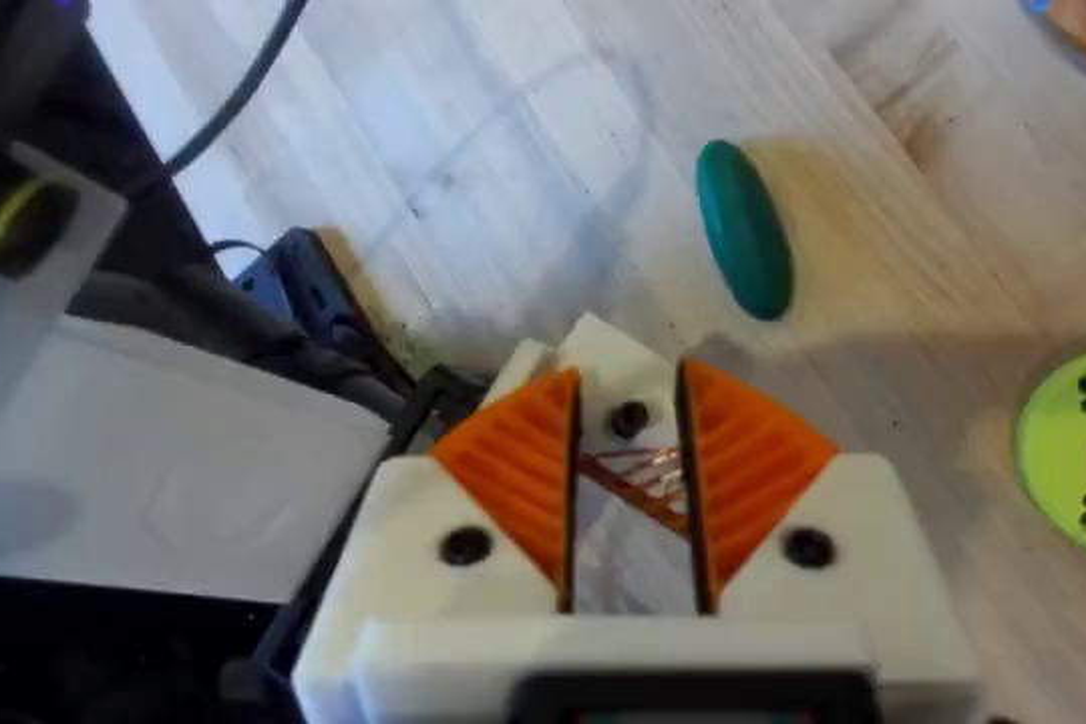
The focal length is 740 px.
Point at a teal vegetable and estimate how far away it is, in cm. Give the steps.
Pixel: (741, 228)
Edges: (714, 142), (774, 321)
Size in the image = sqrt((774 - 714)^2 + (321 - 142)^2) = 189 px
Actual size: about 9.0 cm
Depth = focal length * actual size / size in the image = 740 * 9.0 / 189 = 35.2 cm
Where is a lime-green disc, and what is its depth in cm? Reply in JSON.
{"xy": [1070, 447], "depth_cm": 31.1}
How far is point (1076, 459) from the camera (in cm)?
31.0
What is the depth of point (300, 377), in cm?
24.0
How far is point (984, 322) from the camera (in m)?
0.34
